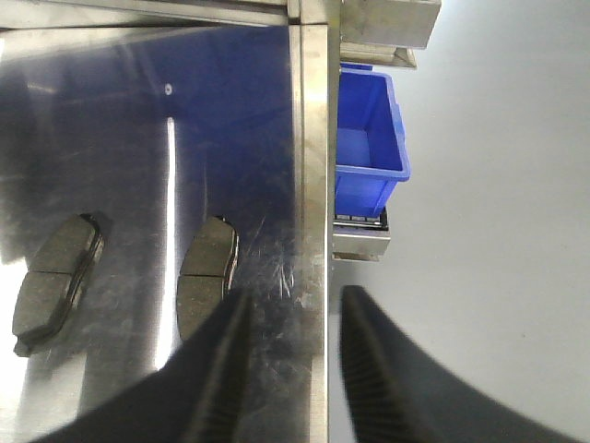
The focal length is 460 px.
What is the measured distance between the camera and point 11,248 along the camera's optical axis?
14.33 inches

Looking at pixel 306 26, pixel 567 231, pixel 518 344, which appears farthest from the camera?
pixel 567 231

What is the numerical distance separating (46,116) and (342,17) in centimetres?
38.1

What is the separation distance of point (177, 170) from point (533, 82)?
5.698 feet

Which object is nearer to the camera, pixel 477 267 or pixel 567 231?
pixel 477 267

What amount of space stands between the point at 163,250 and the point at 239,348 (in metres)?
0.279

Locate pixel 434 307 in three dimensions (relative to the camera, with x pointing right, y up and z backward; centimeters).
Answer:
(34.6, -25.6, -115.1)

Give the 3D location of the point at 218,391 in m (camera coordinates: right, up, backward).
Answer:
(-0.013, -0.031, -0.077)

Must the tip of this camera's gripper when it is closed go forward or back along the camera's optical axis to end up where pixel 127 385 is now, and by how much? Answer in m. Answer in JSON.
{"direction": "forward", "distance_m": 0.176}

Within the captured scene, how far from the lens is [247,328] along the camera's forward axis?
13.3 centimetres

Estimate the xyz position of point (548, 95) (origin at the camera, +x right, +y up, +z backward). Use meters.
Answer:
(0.930, 0.410, -1.708)

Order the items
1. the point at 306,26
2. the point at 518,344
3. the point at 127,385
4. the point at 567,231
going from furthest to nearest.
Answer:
the point at 567,231 → the point at 518,344 → the point at 306,26 → the point at 127,385

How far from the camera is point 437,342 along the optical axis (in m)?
1.093

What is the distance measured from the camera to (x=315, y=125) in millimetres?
447

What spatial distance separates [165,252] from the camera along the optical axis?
14.15 inches

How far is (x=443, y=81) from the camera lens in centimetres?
174.2

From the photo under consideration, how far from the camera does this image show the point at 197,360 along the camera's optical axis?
8.2 cm

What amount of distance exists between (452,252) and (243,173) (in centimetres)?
97.4

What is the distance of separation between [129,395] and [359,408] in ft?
0.183

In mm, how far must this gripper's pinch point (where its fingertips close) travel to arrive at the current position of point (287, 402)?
195

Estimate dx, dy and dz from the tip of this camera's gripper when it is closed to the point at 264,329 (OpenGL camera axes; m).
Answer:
(-0.023, -0.056, -0.200)

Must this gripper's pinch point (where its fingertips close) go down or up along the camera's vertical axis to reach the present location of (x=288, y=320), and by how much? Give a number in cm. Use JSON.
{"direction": "down", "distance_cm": 5.1}

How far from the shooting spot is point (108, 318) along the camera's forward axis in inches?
12.84

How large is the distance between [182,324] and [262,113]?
9.23 inches

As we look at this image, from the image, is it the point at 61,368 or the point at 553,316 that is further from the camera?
the point at 553,316

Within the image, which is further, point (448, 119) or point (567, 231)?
point (448, 119)

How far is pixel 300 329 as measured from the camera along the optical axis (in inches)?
12.57
